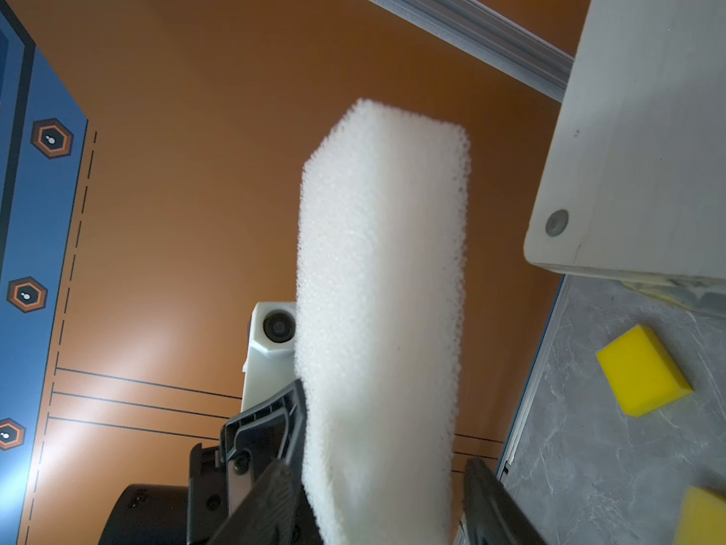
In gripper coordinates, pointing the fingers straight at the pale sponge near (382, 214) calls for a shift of 3 mm to the right and 66 mm up.
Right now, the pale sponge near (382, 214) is 68 mm from the gripper tips.
